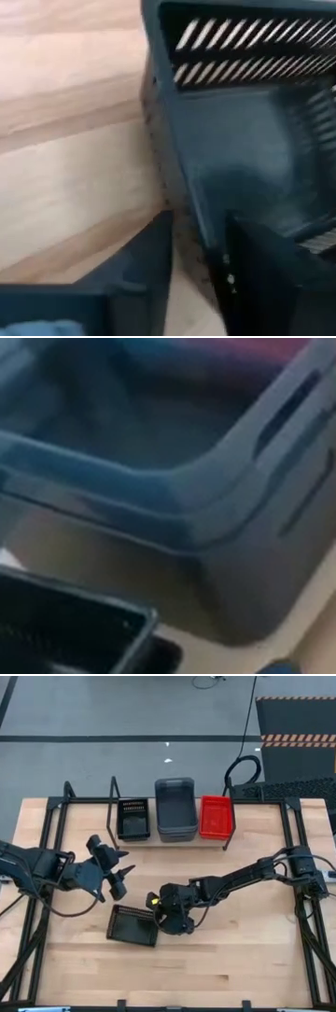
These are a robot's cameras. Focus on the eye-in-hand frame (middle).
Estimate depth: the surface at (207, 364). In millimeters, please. Around 406 mm.
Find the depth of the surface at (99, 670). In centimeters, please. Around 37.3 cm.
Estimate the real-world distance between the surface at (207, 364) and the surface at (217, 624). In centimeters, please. Around 15.0 cm.
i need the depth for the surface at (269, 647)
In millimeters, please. Around 353 mm.
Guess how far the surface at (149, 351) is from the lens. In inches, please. Around 17.1 in.
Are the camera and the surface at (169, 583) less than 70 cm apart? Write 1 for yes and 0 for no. 1
